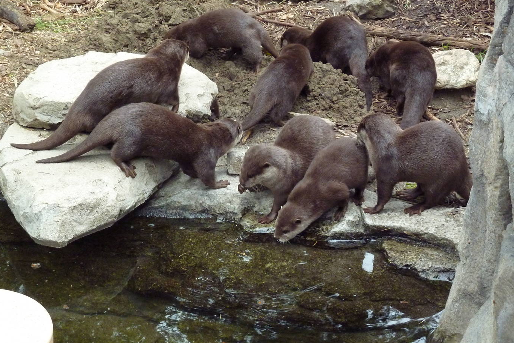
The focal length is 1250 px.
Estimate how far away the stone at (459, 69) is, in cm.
478.5
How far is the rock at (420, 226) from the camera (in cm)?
381.5
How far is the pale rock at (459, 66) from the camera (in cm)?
478.5
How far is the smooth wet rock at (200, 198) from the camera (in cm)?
385.4
